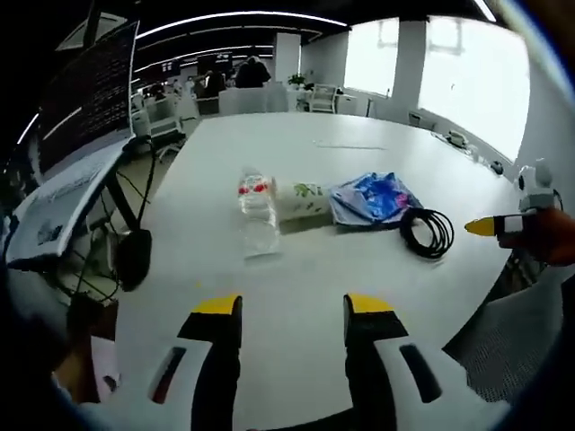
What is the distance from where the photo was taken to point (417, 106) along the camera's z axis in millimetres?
2156

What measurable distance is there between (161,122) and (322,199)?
274.4 cm

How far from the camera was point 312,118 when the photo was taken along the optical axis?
35.33 inches

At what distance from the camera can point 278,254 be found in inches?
9.75

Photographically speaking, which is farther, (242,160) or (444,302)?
(242,160)

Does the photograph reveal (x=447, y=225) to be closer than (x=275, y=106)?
Yes

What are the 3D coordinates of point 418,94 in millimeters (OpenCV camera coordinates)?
(1959, -1870, 2049)

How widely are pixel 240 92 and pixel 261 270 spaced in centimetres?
110.4

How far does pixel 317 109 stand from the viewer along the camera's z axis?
10.116 ft

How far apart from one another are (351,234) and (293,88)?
3.671m

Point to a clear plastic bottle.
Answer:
(255, 208)

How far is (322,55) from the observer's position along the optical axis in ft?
13.165

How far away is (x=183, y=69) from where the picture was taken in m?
2.185

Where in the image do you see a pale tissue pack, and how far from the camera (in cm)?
(302, 200), 26.1 cm

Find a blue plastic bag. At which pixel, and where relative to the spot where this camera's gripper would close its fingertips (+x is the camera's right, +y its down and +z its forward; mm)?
[375,197], offset (154, -80, 200)

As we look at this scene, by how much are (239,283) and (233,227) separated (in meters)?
0.098

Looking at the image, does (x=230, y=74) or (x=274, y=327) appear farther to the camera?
(x=230, y=74)

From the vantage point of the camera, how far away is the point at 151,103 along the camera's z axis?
168.7cm

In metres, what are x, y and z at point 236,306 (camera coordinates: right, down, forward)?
(-0.031, 0.052, 0.093)

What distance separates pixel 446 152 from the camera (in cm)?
81.7
